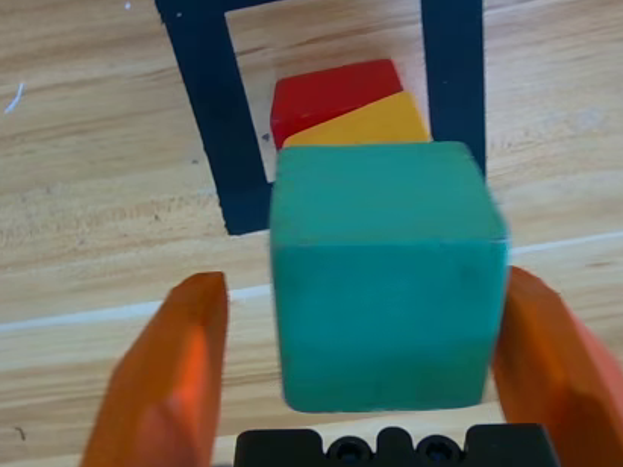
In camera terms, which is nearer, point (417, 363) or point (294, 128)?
point (417, 363)

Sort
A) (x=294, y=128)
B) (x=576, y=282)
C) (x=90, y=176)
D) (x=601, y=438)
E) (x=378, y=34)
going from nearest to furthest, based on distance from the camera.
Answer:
1. (x=601, y=438)
2. (x=294, y=128)
3. (x=378, y=34)
4. (x=90, y=176)
5. (x=576, y=282)

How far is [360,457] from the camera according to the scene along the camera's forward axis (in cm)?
8.0

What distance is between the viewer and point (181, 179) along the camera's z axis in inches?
8.88

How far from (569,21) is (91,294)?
0.210 metres

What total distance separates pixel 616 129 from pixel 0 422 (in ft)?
1.019

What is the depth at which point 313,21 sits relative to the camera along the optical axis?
195 mm

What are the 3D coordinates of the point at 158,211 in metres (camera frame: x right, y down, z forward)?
(-0.059, -0.008, 0.233)

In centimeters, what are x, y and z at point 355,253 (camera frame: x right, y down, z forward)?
(0.7, 0.3, 9.9)

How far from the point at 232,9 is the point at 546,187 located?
0.131 metres

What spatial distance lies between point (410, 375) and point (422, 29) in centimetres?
12.8

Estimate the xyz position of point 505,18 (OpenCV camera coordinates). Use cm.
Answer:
(6.3, -6.9, 19.4)

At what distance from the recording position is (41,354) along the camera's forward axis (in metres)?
0.273

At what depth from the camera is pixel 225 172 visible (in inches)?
8.82

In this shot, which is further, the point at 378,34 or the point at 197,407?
the point at 378,34

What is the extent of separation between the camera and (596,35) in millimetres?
197

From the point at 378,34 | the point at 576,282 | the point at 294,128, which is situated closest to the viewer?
the point at 294,128

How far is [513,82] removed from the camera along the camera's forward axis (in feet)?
0.674

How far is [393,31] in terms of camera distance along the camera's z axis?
0.645 ft

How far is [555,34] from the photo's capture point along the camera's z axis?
197 mm

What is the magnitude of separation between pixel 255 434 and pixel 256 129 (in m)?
0.151

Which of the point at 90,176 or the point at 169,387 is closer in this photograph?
the point at 169,387

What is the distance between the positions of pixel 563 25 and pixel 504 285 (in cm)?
13.1
